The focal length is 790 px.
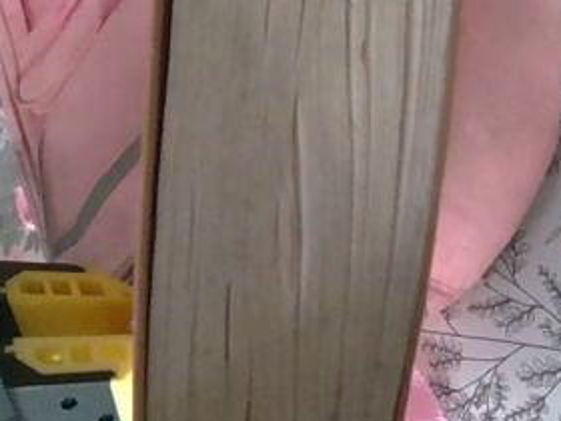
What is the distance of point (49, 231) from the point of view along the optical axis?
16.46 inches

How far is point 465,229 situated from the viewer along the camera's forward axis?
26.5cm

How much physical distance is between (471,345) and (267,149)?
0.250m

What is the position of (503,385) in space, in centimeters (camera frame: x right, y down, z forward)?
(7.8, 6.1, 27.6)

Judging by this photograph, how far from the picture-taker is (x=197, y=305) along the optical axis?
55mm

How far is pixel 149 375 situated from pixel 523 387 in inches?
9.42

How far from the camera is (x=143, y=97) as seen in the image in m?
0.358

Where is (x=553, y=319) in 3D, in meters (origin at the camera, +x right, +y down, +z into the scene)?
(0.091, 0.037, 0.266)

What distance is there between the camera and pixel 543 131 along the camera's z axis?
0.265m

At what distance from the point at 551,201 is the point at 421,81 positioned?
0.233 metres

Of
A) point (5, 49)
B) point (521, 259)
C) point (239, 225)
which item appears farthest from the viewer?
point (5, 49)

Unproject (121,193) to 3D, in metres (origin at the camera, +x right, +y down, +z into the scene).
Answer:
(-0.073, -0.008, 0.357)

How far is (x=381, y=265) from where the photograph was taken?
5.5 centimetres

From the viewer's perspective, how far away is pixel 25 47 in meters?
0.493

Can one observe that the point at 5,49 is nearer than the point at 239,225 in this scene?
No

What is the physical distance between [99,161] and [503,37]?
0.676 feet

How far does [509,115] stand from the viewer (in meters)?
0.262

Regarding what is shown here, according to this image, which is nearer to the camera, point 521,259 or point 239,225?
point 239,225

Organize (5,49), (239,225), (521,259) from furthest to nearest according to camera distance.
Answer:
(5,49), (521,259), (239,225)

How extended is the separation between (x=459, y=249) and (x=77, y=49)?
10.36 inches

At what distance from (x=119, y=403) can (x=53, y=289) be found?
59 mm

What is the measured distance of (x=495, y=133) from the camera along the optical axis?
261 millimetres
